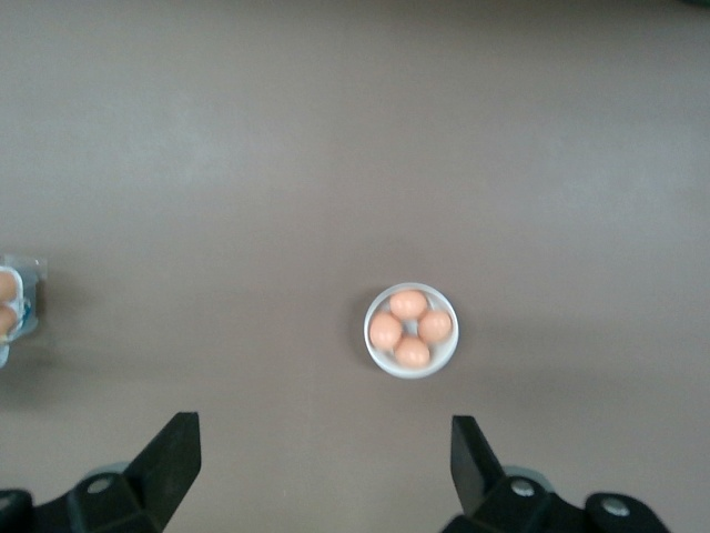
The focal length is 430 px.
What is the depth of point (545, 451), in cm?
61.0
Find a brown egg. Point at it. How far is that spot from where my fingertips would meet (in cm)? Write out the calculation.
Where the fingertips would meet: at (329, 424), depth ~ 16.4 cm
Brown egg: at (413, 352), depth ~ 53.1 cm
Forward = object depth - fingertip depth = 53.1 - 16.4 = 36.7 cm
Right of the fingertips ~ 7.9 cm
Down from the fingertips ~ 4.4 cm
Straight-line distance = sqrt(forward**2 + right**2 + down**2) = sqrt(36.7**2 + 7.9**2 + 4.4**2) = 37.8 cm
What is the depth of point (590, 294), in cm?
58.4
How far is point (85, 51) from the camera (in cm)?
54.7
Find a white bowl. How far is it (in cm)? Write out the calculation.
Location: (442, 350)
Edges: (411, 283), (411, 378)
Span in the image = 378 - 283 = 95 px
Real span ~ 12.0 cm
Distance = focal length * real span / span in the image = 430 * 12.0 / 95 = 54.3 cm
